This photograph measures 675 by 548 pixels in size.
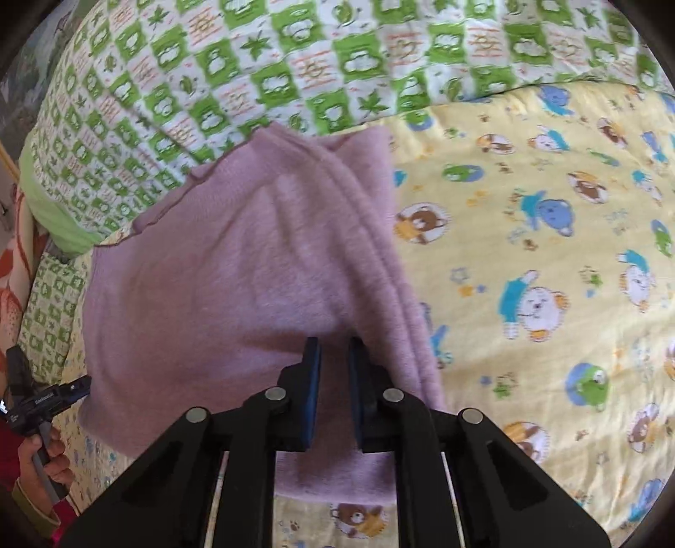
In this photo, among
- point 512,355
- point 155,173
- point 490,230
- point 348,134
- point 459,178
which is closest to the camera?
point 512,355

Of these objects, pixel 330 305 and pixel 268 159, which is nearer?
pixel 330 305

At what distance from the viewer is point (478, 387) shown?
0.318 ft

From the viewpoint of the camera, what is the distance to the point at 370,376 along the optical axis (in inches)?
3.45

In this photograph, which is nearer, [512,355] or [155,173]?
[512,355]

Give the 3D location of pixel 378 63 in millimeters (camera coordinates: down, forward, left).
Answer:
(-177, 157, -36)

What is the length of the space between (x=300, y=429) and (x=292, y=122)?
0.822 feet

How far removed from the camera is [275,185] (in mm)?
170

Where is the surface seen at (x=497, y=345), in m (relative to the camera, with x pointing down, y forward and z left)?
(0.031, 0.098, -0.074)

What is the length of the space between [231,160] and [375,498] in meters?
0.286

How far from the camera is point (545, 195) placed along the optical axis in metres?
0.108

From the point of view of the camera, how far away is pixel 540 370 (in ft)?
0.276

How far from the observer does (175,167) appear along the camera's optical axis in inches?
10.32

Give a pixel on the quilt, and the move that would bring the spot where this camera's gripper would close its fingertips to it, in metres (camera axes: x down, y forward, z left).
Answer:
[262, 63], offset (-0.224, 0.033, 0.064)

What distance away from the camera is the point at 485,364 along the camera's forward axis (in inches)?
3.89

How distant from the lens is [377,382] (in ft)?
0.278

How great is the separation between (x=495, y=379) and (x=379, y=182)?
124mm

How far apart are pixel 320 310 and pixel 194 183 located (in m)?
0.233
